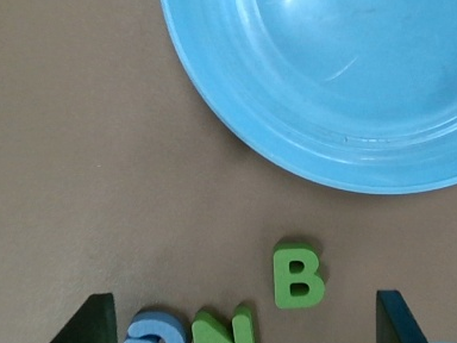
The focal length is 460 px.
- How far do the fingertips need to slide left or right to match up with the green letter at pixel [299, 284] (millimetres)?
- I'd say 23 millimetres to the right.
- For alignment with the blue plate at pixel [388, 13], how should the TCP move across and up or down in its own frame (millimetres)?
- The gripper should go 63 millimetres to the right and 109 millimetres up.
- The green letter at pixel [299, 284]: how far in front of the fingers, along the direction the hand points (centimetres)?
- Roughly 6.8 centimetres ahead of the tips.
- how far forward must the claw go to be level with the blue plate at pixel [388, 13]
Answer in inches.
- About 2.4 inches.
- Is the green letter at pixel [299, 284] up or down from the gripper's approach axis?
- It's down in the gripper's frame.
